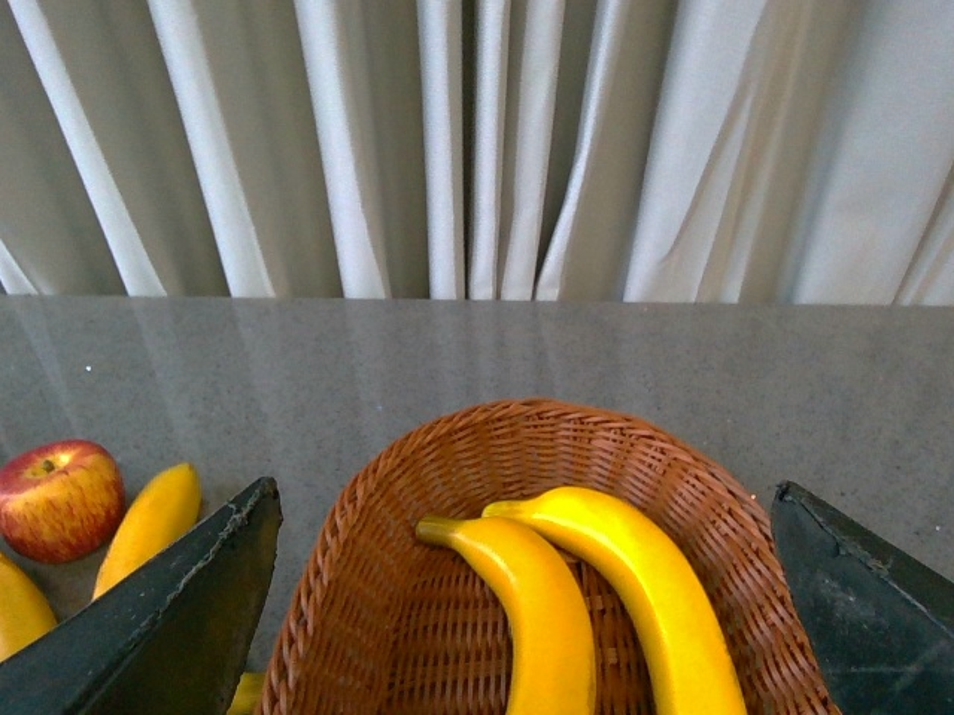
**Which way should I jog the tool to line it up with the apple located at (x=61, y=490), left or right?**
Left.

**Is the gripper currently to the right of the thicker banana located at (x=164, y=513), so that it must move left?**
Yes.

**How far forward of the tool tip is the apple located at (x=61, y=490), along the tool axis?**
7.6 in.

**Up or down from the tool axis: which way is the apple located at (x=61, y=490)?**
Down.

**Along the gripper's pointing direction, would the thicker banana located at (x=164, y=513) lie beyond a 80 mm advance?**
Yes.

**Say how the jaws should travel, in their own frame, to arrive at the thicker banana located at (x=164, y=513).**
Left 7.9 in, down 7.6 in, forward 7.6 in.

